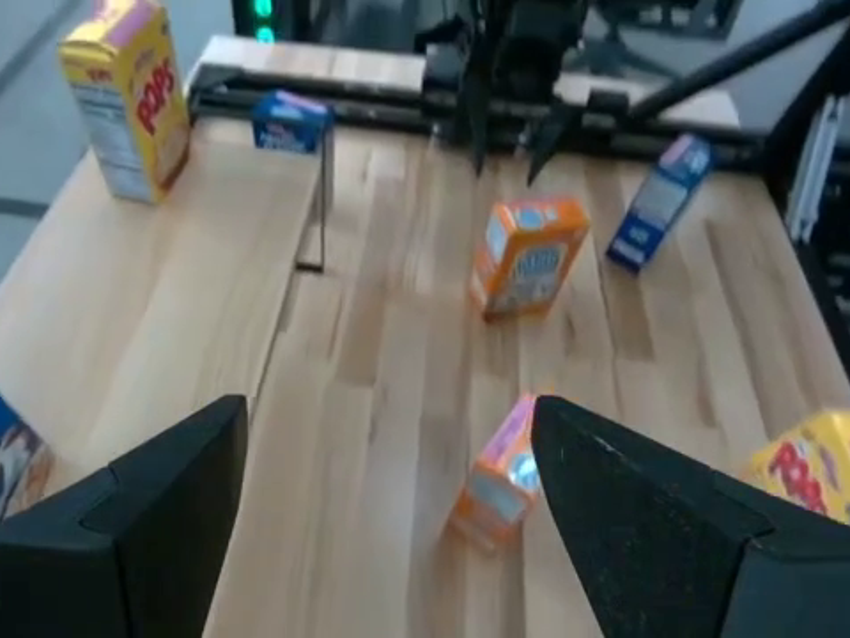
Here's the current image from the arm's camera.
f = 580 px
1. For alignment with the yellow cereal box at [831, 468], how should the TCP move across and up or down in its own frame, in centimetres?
In gripper coordinates, pointing the fingers straight at the yellow cereal box at [831, 468] calls for a shift of 31.3 centimeters to the right and 16.4 centimeters down.
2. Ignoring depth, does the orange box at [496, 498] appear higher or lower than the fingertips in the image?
In the image, the orange box at [496, 498] appears lower than the fingertips.
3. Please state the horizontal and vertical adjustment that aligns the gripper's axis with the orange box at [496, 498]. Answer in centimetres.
Aligning the claw with the orange box at [496, 498] in the tool frame takes 8.7 centimeters to the right and 17.8 centimeters down.
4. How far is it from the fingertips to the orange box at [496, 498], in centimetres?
The fingertips are 29.2 centimeters from the orange box at [496, 498].
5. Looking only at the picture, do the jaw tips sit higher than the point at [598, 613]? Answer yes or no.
Yes.
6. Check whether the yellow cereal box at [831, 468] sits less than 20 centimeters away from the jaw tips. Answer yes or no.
no
